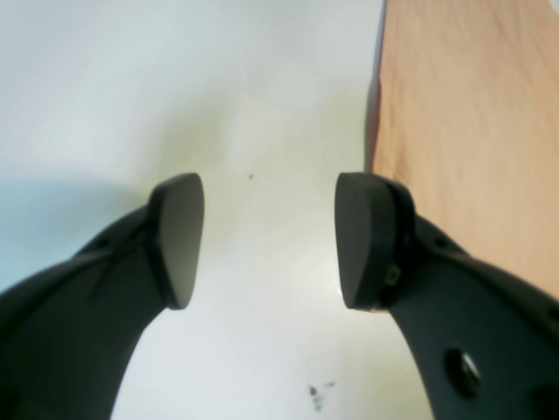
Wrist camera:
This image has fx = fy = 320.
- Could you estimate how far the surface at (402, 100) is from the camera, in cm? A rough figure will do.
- I'd say 25 centimetres.
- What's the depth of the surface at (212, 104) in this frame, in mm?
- Depth: 175 millimetres.
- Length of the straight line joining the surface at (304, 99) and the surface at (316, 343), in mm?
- It comes to 149 millimetres.
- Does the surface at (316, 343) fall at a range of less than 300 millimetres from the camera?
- Yep.
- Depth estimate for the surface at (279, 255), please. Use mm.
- 177 millimetres from the camera.
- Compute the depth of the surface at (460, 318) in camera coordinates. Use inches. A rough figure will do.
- 3 inches, roughly.
